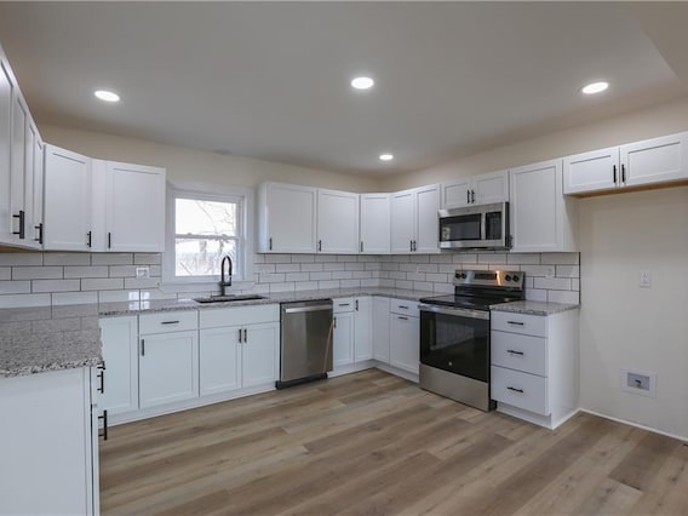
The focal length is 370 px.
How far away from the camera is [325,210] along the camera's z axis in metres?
4.51

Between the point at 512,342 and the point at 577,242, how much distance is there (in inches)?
41.0

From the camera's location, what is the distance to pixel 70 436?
1.51 m

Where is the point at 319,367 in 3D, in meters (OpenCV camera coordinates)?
(-0.26, 1.17, 4.00)

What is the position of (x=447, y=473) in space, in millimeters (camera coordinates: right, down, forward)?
(654, 1356, 2355)

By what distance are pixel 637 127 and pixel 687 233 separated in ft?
2.91

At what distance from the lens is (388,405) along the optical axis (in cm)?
345

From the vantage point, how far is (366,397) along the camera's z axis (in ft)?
11.9

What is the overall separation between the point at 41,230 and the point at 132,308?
0.86 metres

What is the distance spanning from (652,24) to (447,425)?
2.78 meters

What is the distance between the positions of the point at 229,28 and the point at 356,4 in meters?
0.67

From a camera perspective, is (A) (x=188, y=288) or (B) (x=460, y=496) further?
(A) (x=188, y=288)

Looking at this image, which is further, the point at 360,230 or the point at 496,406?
the point at 360,230

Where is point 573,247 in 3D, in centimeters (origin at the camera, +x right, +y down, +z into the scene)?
(197, -9, 319)

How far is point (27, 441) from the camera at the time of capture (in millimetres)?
1426

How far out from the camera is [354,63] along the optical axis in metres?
2.23

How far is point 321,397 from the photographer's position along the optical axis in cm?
361

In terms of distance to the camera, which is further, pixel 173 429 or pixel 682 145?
pixel 173 429

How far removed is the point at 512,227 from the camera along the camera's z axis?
3460mm

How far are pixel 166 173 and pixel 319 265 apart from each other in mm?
2029

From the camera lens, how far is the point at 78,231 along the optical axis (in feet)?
9.84

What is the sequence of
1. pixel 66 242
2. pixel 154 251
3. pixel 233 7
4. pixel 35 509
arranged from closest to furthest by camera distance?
1. pixel 35 509
2. pixel 233 7
3. pixel 66 242
4. pixel 154 251

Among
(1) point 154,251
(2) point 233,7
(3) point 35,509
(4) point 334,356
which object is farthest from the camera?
(4) point 334,356
